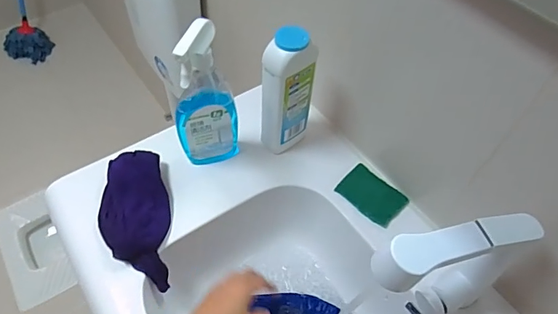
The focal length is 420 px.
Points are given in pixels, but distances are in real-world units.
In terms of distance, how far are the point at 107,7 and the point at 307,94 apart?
199.3 cm

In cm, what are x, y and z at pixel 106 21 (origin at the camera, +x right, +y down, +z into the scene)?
(-95.3, -75.2, 228.1)

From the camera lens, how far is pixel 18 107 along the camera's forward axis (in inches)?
86.40

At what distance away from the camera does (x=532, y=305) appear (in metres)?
0.564

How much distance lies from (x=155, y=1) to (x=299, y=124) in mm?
509

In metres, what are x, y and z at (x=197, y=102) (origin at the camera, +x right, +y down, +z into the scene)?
(-0.120, -0.081, 0.613)

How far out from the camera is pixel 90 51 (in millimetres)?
2333

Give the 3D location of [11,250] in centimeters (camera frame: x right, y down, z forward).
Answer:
(-97.3, 34.0, 146.0)

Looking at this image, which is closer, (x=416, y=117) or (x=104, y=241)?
(x=104, y=241)

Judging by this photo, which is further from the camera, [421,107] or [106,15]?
[106,15]

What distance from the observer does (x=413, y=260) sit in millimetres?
389

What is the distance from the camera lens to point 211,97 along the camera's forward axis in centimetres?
61.6

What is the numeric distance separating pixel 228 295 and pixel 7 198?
7.363 ft

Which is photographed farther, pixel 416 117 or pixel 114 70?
pixel 114 70

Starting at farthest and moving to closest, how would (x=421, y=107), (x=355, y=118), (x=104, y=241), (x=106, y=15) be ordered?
(x=106, y=15), (x=355, y=118), (x=421, y=107), (x=104, y=241)

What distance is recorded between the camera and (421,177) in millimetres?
670

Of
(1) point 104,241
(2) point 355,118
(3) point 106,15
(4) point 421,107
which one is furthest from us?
(3) point 106,15

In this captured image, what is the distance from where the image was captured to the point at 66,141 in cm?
241.2

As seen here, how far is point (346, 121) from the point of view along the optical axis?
0.742 m

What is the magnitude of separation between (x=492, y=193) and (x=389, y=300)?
22.1 centimetres

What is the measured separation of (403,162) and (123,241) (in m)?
0.448

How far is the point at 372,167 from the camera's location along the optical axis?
28.04 inches

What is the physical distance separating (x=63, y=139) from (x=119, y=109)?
1.218 ft
